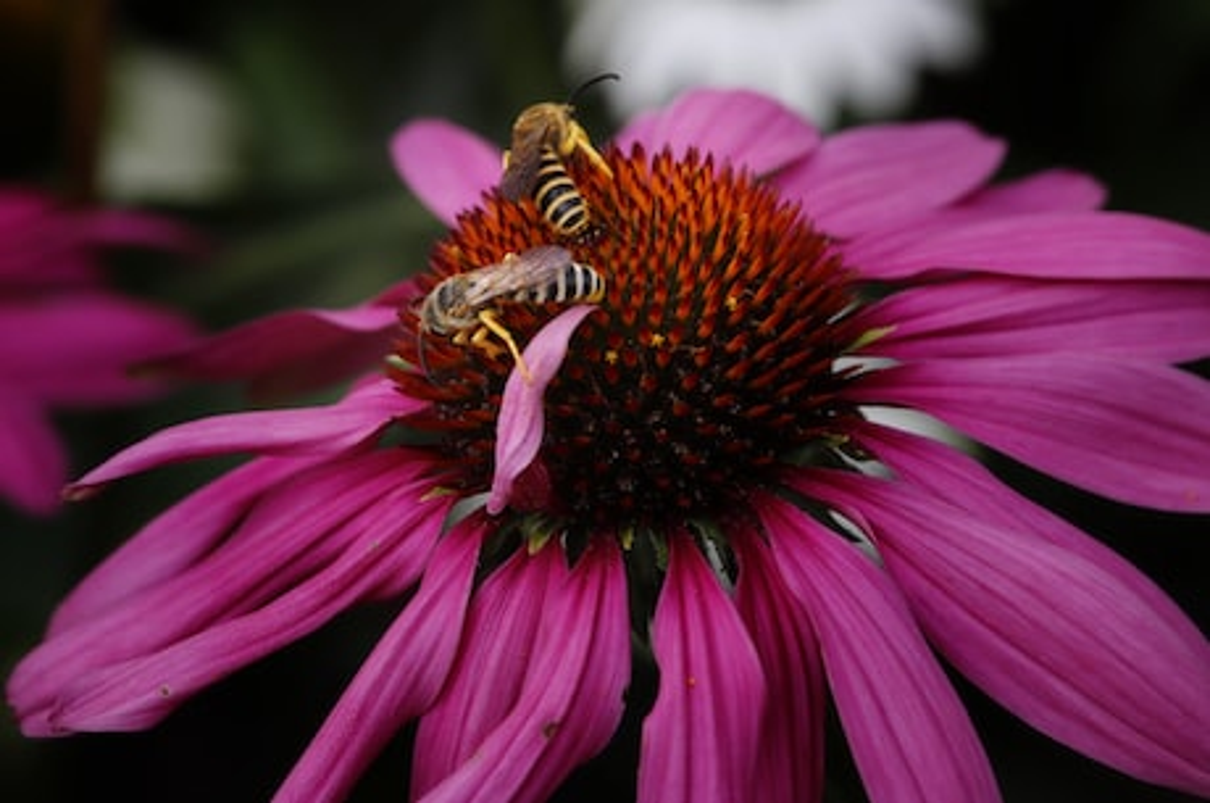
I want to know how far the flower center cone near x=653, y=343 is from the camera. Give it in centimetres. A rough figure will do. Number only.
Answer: 21
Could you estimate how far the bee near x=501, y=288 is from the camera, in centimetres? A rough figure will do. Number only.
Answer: 20
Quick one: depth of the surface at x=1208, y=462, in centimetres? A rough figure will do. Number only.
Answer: 19
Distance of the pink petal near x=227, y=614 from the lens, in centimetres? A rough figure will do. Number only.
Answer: 21
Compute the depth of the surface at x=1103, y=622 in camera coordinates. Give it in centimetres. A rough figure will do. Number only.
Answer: 19
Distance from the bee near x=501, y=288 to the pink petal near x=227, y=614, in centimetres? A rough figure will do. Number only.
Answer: 3
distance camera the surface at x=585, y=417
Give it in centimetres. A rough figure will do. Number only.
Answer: 21
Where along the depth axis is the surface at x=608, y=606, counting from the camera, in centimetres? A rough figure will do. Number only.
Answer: 19
